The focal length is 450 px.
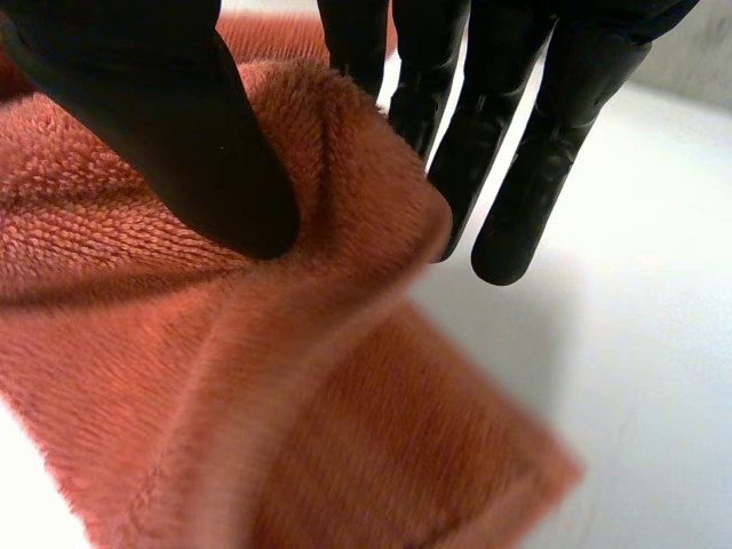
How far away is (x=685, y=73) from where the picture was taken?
49.9 centimetres

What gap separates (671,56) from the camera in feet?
1.640

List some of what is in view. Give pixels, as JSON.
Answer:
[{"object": "towel", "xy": [286, 434]}, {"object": "bare counter", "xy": [652, 342]}]
